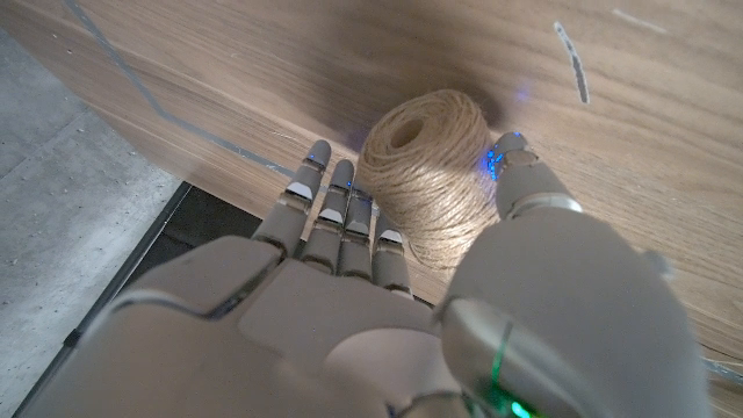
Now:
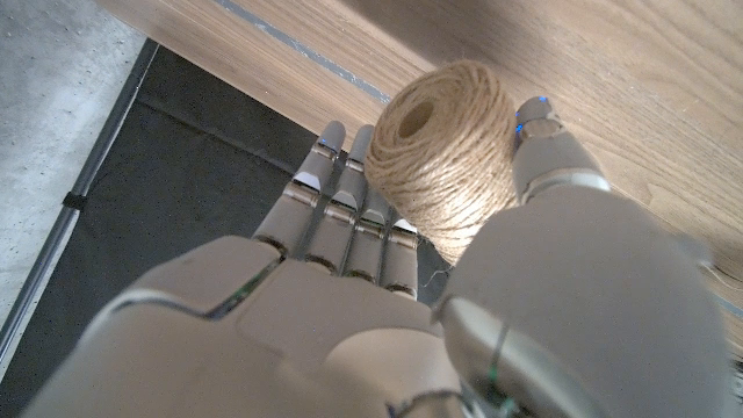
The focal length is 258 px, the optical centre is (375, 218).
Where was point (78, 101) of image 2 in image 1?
[111, 238]
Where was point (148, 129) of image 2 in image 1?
[167, 258]
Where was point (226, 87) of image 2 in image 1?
[245, 215]
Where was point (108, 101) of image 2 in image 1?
[138, 235]
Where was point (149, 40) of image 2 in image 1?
[184, 182]
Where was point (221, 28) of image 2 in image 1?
[239, 170]
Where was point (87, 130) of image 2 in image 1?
[112, 264]
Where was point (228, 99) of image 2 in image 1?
[245, 225]
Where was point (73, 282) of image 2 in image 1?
out of view
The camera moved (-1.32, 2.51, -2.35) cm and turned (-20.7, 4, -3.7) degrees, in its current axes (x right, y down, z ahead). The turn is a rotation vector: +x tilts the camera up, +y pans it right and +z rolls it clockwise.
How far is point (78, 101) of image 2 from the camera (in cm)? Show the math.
Same point in image 1: (111, 238)
Lens distortion: small, but non-square pixels can throw off triangulation
Depth by eye: about 51.2 cm
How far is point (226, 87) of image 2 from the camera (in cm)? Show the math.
Same point in image 1: (245, 215)
Lens distortion: small, but non-square pixels can throw off triangulation
Depth by eye: about 54.2 cm
